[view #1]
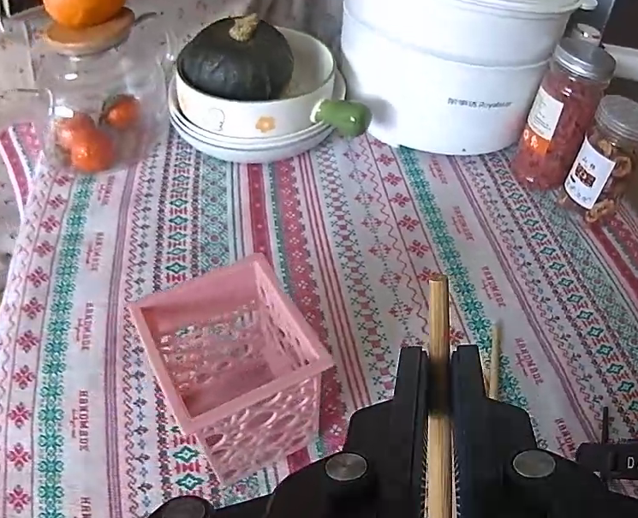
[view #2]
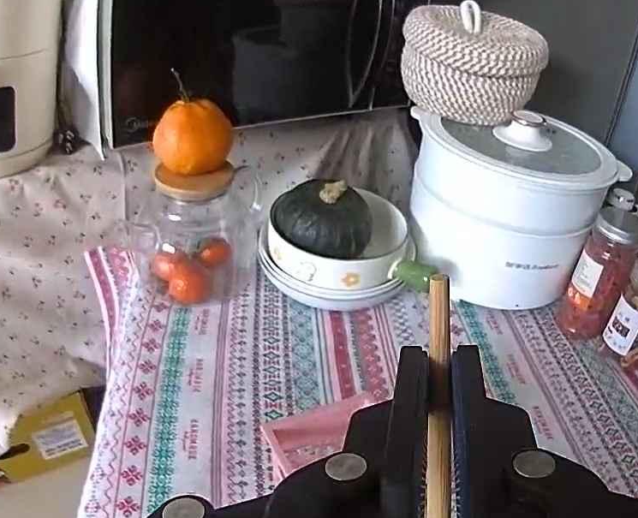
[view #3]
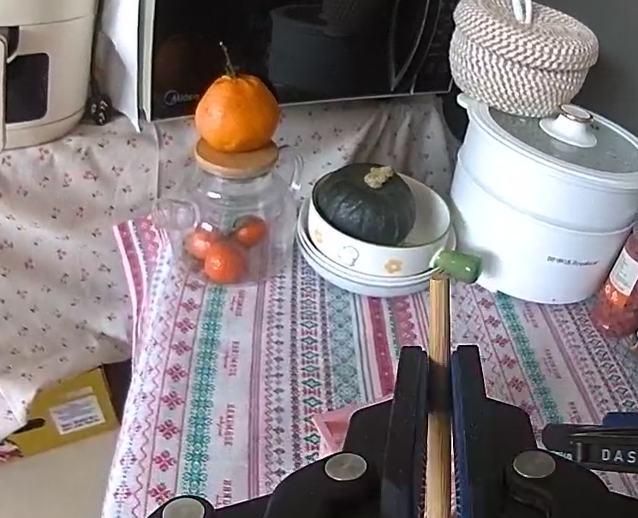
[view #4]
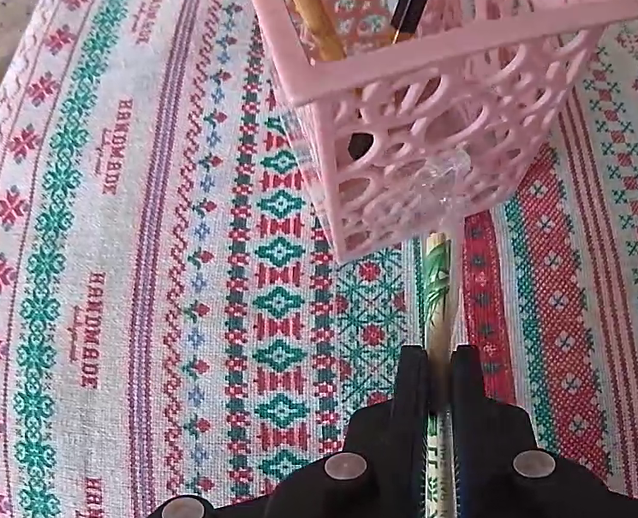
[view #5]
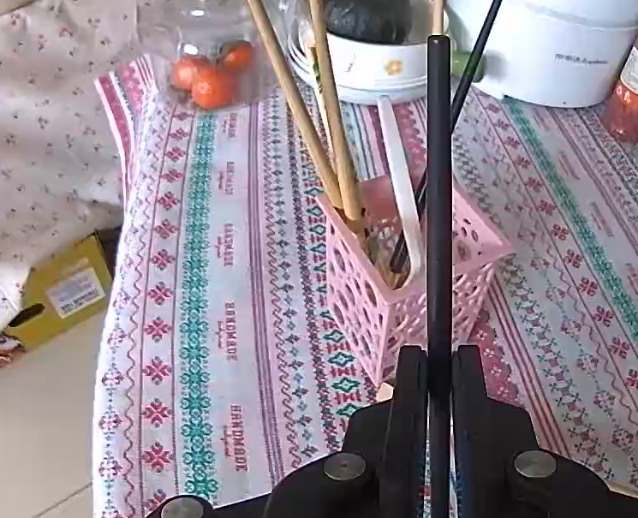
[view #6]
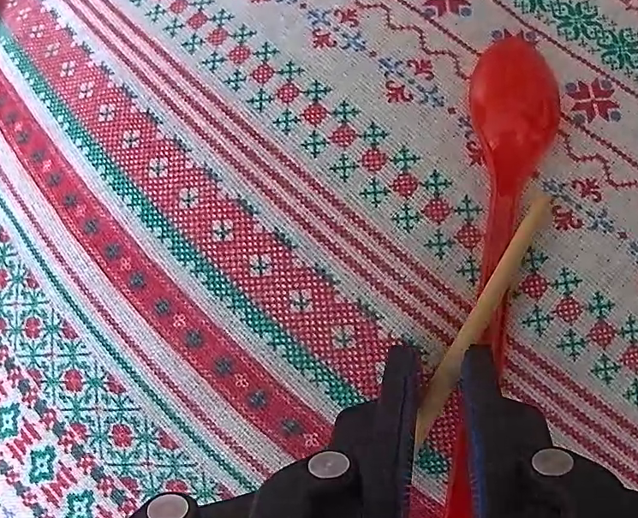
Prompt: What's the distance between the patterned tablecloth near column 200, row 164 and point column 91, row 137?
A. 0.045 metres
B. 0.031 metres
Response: A

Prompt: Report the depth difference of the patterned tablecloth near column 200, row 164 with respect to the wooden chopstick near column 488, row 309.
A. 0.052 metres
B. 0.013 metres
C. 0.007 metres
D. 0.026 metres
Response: D

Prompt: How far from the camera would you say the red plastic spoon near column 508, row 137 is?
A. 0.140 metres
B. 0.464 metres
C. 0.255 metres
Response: A

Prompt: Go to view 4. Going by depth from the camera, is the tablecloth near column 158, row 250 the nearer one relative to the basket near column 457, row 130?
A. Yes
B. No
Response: B

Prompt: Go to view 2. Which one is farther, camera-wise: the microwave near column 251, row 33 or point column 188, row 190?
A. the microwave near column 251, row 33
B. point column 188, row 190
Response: A

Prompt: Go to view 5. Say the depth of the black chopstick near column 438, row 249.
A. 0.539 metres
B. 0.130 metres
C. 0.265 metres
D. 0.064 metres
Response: B

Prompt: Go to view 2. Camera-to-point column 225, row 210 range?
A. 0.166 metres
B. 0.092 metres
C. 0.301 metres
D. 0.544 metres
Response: D

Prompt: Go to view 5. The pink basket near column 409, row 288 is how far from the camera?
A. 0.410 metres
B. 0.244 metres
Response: B

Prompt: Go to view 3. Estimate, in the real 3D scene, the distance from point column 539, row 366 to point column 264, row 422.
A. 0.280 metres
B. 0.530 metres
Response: A

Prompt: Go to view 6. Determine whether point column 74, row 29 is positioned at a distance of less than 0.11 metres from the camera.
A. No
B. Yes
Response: A

